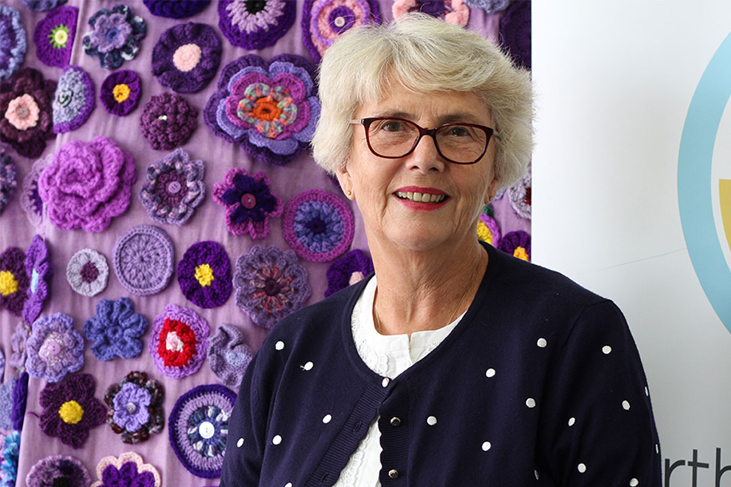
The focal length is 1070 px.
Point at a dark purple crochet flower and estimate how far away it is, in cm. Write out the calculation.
Pixel: (186, 57)
Opposite edges: (163, 85), (211, 27)
Span in the image = sqrt((211 - 163)^2 + (85 - 27)^2) = 75 px
Real span ≈ 9.3 cm
Distance from the camera = focal length * real span / span in the image = 1070 * 9.3 / 75 = 132.7 cm
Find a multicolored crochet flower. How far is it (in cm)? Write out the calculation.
Pixel: (266, 106)
Opposite edges: (203, 111), (318, 103)
Span in the image = sqrt((318 - 203)^2 + (111 - 103)^2) = 115 px
Real span ≈ 13.9 cm
Distance from the camera = focal length * real span / span in the image = 1070 * 13.9 / 115 = 129.3 cm
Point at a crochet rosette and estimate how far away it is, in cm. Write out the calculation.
Pixel: (201, 428)
Opposite edges: (195, 475), (207, 385)
Span in the image = sqrt((207 - 195)^2 + (475 - 385)^2) = 91 px
Real span ≈ 10.9 cm
Distance from the camera = focal length * real span / span in the image = 1070 * 10.9 / 91 = 128.2 cm
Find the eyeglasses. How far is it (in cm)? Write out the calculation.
Pixel: (410, 136)
Opposite edges: (350, 123), (496, 136)
Span in the image = sqrt((496 - 350)^2 + (136 - 123)^2) = 147 px
Real span ≈ 13.8 cm
Distance from the camera = focal length * real span / span in the image = 1070 * 13.8 / 147 = 100.4 cm
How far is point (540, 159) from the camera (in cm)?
111.3
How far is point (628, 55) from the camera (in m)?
1.050
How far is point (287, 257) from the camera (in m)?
1.280
